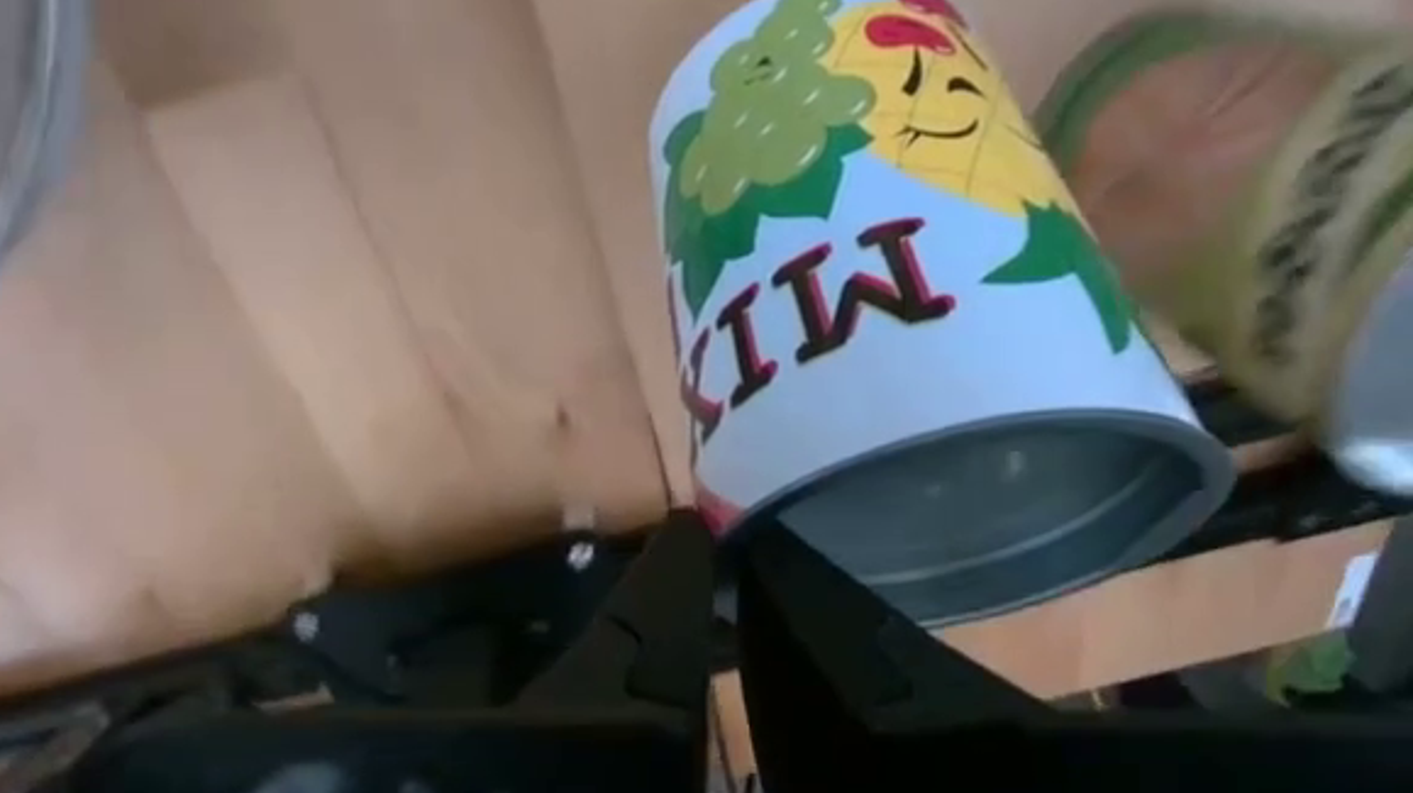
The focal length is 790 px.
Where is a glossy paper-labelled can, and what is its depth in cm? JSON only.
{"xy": [906, 313], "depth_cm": 8.9}
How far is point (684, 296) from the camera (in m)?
0.11
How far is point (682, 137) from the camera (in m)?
0.12
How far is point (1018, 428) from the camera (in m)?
0.08
